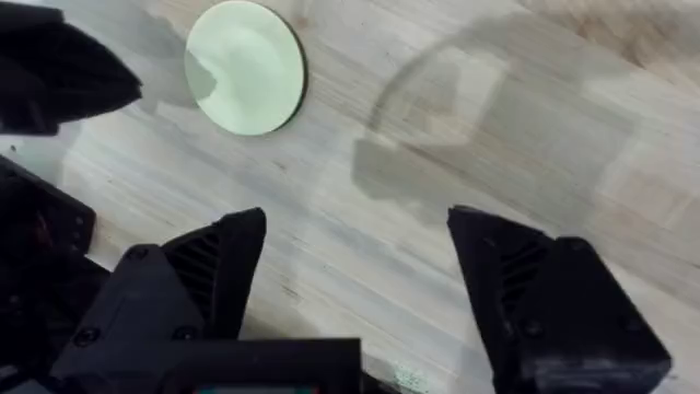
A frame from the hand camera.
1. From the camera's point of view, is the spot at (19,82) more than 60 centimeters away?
No.
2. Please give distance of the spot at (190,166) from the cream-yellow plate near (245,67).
12.4 centimeters.
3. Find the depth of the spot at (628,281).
33.8 centimeters.
